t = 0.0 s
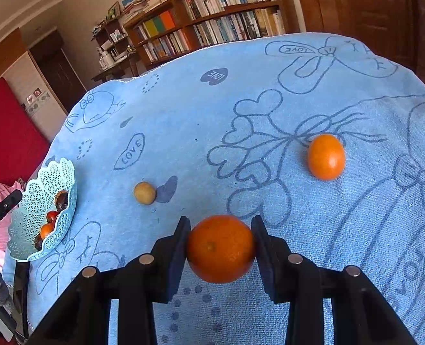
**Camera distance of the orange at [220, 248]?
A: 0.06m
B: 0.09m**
B: 0.09m

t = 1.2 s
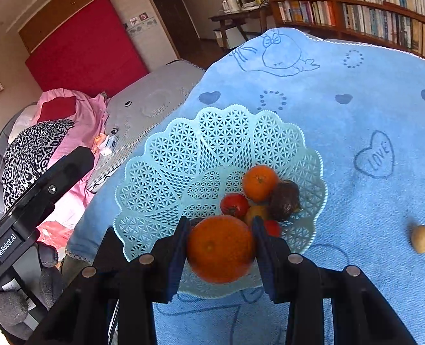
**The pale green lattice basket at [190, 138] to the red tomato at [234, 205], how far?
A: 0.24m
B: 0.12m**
B: 0.12m

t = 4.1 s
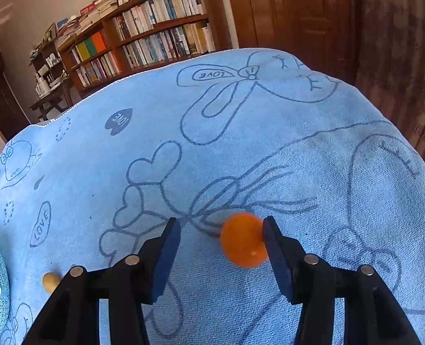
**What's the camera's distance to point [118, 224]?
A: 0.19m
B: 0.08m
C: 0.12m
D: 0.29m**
A: 0.19m

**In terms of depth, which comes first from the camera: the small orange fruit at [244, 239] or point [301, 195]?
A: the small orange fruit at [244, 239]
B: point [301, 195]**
A: the small orange fruit at [244, 239]

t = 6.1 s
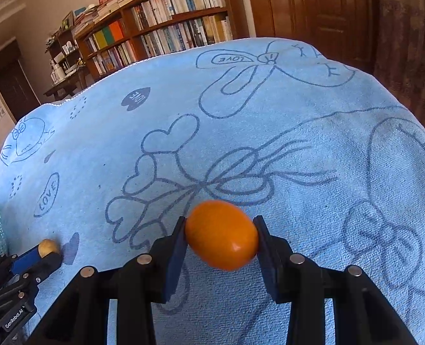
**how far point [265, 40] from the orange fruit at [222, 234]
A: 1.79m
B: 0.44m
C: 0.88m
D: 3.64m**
B: 0.44m

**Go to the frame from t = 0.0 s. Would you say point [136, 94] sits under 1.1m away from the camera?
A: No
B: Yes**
B: Yes

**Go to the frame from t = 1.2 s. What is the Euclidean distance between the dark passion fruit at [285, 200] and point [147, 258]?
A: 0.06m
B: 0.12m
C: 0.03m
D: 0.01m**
B: 0.12m

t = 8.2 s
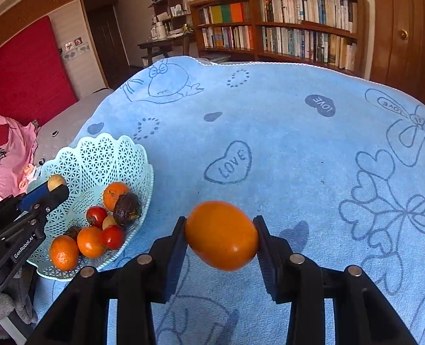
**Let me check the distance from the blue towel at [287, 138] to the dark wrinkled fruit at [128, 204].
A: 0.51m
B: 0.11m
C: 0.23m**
C: 0.23m

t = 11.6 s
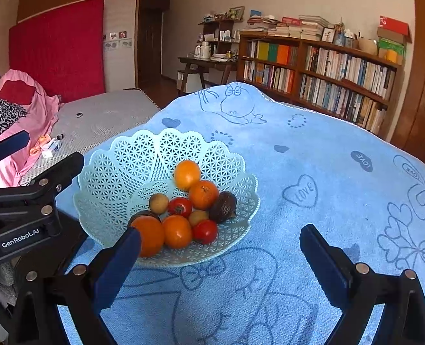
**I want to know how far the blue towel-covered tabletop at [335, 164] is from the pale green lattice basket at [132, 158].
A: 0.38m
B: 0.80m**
A: 0.38m

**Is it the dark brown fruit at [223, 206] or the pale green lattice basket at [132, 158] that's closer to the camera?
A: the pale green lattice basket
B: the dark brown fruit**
B: the dark brown fruit

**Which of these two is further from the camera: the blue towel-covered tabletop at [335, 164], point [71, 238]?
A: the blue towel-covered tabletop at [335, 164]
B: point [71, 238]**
A: the blue towel-covered tabletop at [335, 164]

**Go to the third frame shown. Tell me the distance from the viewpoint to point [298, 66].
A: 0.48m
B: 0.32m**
B: 0.32m

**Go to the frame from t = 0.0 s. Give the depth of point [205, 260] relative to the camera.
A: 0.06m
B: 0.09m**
B: 0.09m

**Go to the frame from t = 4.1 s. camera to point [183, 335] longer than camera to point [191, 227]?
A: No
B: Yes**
A: No

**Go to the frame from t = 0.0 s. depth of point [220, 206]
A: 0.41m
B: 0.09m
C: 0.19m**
C: 0.19m

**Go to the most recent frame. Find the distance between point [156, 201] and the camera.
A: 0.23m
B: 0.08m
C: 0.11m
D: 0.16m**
A: 0.23m

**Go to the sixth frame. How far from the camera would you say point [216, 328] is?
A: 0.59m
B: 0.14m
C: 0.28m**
B: 0.14m

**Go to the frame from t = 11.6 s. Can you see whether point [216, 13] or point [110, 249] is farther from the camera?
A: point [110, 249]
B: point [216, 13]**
B: point [216, 13]

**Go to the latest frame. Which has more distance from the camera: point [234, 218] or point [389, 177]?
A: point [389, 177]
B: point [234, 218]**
A: point [389, 177]

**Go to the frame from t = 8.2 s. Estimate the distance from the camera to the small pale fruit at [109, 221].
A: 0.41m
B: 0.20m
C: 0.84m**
B: 0.20m

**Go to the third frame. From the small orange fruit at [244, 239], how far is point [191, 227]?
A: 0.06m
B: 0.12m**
A: 0.06m

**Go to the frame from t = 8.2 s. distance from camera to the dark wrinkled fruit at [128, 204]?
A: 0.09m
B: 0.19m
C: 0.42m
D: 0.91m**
B: 0.19m

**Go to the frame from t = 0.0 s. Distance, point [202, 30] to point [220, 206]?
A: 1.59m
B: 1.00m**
A: 1.59m

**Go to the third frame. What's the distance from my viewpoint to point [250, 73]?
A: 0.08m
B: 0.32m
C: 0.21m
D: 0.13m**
B: 0.32m

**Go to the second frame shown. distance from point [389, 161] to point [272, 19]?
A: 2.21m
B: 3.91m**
A: 2.21m

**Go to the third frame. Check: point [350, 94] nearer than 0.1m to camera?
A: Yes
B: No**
B: No

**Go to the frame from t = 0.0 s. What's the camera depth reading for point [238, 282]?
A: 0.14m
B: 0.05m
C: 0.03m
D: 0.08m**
A: 0.14m

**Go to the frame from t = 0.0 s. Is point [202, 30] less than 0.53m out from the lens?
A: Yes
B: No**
B: No

